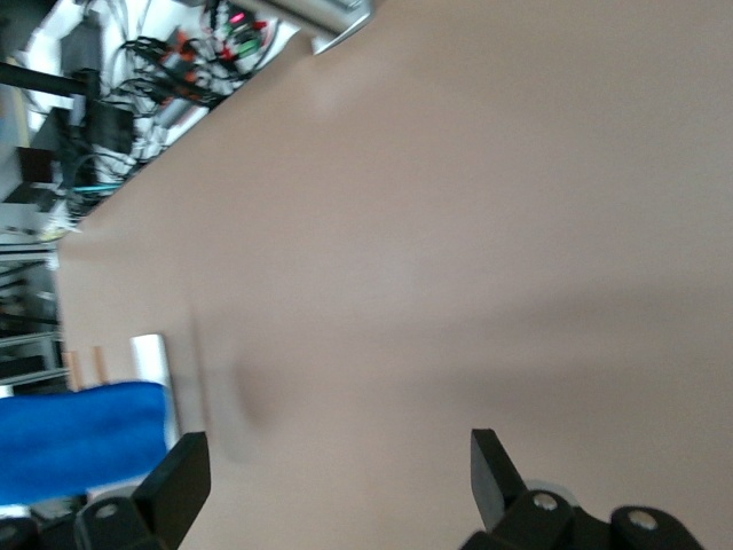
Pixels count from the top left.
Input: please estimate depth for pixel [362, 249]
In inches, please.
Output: Depth: 19.8 inches.
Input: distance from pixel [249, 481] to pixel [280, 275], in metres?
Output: Around 0.340 metres.
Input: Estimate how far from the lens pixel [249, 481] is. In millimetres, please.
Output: Around 688 millimetres.
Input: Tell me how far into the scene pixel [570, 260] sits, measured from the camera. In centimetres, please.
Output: I'd say 35.4 centimetres.
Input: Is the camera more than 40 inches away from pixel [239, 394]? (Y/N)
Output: N
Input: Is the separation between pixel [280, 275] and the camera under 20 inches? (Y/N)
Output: N
